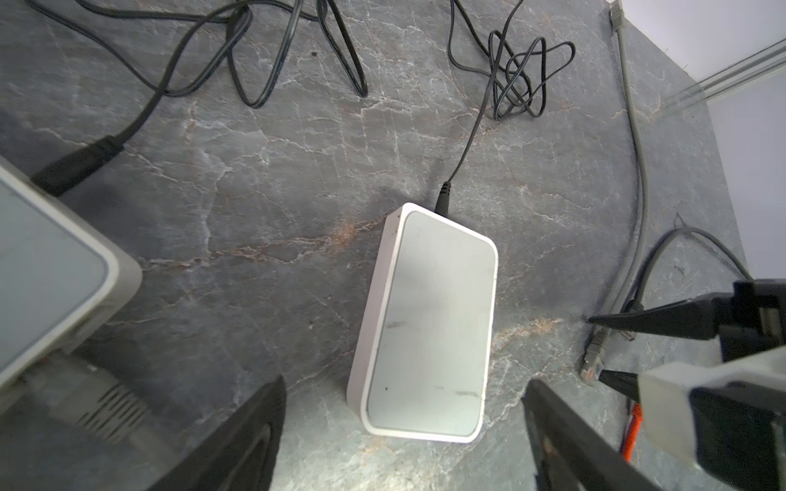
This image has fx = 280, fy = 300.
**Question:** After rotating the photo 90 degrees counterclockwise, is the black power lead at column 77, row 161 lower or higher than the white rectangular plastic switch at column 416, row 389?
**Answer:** Lower

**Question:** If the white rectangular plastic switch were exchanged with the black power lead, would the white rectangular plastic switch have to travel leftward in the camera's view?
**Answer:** Yes

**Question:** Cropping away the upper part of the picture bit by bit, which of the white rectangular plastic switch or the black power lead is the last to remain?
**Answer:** The white rectangular plastic switch

